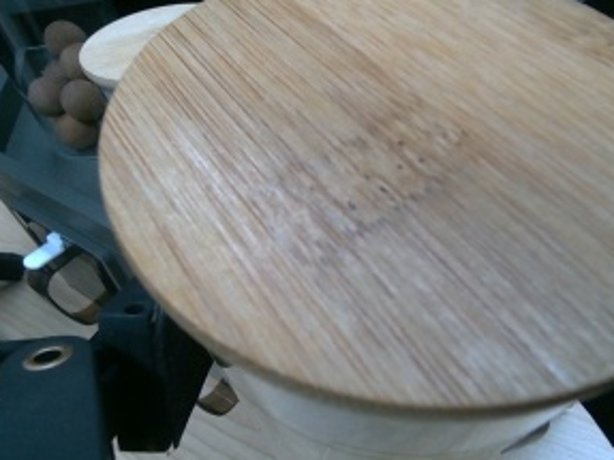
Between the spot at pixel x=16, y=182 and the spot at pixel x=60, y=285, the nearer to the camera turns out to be the spot at pixel x=16, y=182.
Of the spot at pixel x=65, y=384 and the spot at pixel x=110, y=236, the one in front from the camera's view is the spot at pixel x=65, y=384.
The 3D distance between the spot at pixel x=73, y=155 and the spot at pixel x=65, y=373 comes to 25 centimetres.
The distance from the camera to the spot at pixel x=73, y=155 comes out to 28 centimetres.
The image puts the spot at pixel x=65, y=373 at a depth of 6 centimetres.
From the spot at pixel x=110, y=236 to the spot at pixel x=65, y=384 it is 17 centimetres.
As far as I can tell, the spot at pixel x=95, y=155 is 28 centimetres from the camera.
